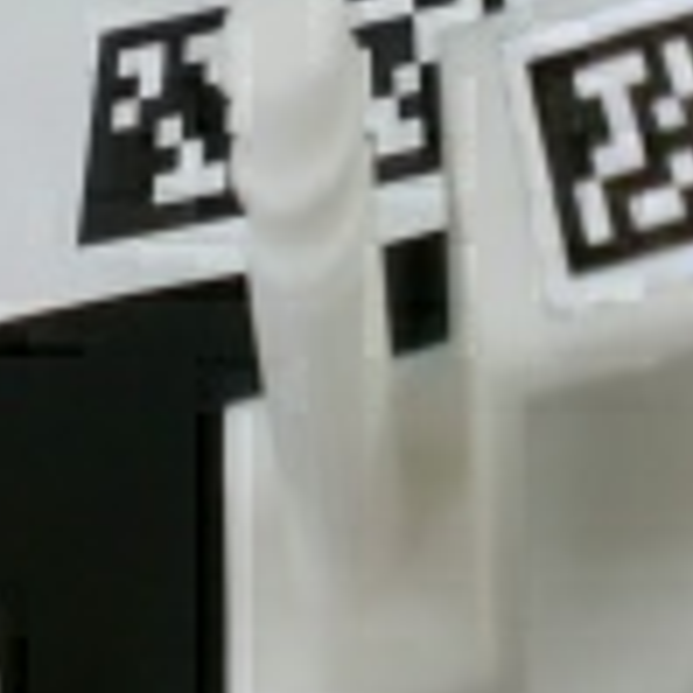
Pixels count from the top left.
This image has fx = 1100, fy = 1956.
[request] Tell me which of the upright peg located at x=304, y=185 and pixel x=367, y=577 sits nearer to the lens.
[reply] the upright peg located at x=304, y=185
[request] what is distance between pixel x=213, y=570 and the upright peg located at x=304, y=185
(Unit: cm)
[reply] about 12.8 centimeters
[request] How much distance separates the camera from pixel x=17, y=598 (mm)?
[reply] about 230 millimeters
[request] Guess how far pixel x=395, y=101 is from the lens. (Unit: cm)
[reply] about 27.7 centimeters
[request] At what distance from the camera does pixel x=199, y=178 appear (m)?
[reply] about 0.275 meters
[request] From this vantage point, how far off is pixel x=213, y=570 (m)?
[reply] about 0.226 meters
